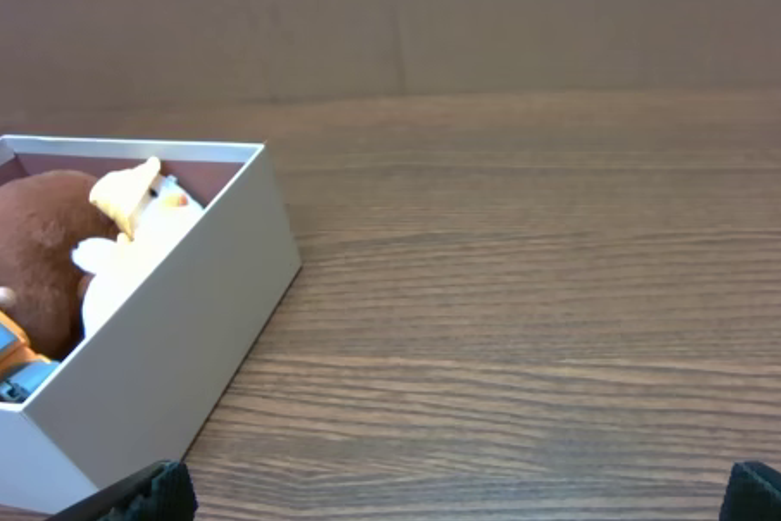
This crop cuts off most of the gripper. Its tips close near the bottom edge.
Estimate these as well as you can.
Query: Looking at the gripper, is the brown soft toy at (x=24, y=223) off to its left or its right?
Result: left
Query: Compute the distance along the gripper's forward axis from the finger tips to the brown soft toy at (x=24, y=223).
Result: 21.9 centimetres
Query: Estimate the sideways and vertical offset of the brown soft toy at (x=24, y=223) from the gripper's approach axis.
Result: 23.5 centimetres left; 2.2 centimetres down
